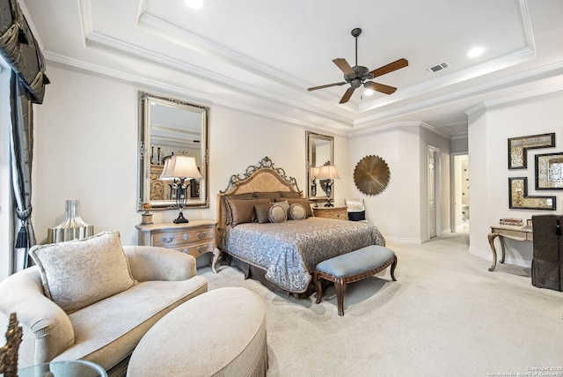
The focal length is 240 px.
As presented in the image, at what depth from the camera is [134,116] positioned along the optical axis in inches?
127

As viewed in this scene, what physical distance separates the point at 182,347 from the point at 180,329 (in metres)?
0.14

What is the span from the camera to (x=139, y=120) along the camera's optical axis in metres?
3.24

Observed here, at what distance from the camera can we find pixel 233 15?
2453 millimetres

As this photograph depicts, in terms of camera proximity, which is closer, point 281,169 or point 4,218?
point 4,218

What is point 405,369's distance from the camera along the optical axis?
1.65 meters

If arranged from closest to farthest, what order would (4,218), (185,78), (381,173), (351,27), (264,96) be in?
(4,218) < (351,27) < (185,78) < (264,96) < (381,173)

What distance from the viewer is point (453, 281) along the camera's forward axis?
3.15m

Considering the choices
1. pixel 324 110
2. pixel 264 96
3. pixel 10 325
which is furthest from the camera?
pixel 324 110

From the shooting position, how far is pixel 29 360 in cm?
124

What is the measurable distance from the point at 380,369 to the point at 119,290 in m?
1.92

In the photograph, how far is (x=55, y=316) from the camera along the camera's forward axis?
1179 millimetres

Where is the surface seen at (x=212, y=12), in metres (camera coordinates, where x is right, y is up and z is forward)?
(-0.69, 1.75, 2.42)

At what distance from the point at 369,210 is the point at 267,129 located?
3.21 meters

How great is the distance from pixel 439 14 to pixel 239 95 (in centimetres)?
267

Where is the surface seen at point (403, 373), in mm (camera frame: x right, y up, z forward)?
(811, -1233, 1612)

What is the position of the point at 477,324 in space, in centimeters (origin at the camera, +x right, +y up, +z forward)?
(174, -121, 216)

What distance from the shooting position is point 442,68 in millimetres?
3494

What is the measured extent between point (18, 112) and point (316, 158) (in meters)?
4.62

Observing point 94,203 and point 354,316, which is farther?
point 94,203

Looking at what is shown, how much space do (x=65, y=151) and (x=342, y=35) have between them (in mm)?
3437

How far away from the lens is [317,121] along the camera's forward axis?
5.22 meters

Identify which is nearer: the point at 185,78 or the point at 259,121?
the point at 185,78
